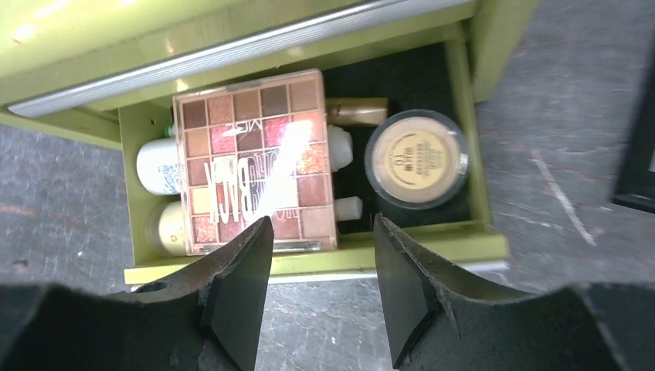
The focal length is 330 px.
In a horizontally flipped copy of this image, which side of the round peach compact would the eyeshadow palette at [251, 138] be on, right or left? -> Right
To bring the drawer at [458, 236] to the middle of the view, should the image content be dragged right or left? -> Left
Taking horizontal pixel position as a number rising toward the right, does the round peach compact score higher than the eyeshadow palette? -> Yes
